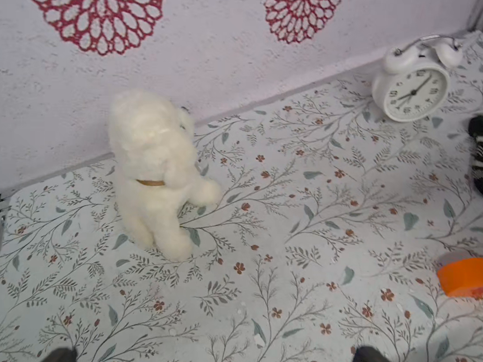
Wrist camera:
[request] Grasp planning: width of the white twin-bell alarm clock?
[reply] 11.7 centimetres
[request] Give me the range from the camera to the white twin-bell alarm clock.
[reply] 49.0 centimetres
